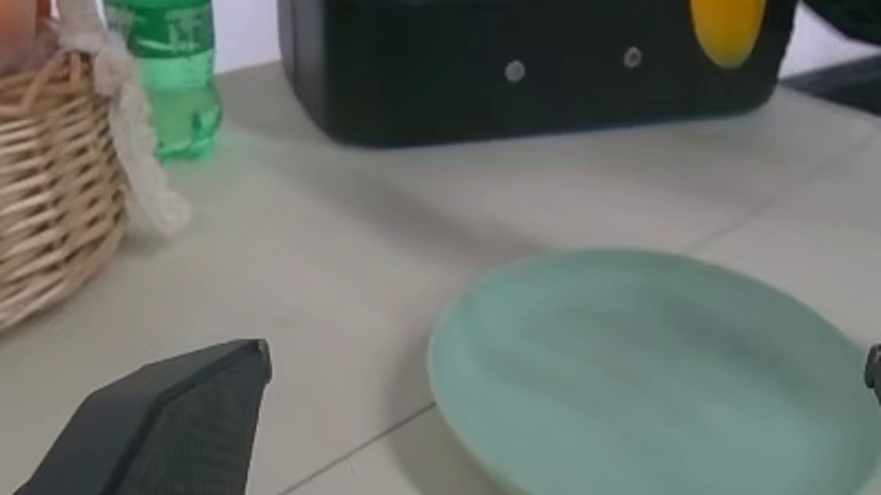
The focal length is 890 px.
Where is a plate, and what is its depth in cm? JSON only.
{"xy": [656, 400], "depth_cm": 37.9}
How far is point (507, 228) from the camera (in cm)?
50.4
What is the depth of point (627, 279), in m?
0.447
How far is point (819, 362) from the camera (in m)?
0.397
